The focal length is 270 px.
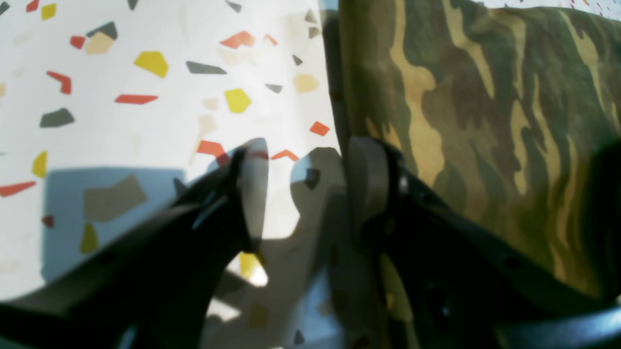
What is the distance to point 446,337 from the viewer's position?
0.068 m

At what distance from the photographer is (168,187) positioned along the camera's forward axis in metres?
0.106

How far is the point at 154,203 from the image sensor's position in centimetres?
10.3

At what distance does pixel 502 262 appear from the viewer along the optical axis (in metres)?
0.056

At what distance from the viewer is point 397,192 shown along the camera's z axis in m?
0.082

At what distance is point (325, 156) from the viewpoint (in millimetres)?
126

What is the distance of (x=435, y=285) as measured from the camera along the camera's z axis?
0.073m

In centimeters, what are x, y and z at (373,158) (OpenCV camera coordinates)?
(2.0, -0.5, 8.6)

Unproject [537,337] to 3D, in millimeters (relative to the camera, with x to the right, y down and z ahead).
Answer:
(37, 27, 42)

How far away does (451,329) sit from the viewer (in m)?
0.067

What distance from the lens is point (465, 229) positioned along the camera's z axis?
66 millimetres
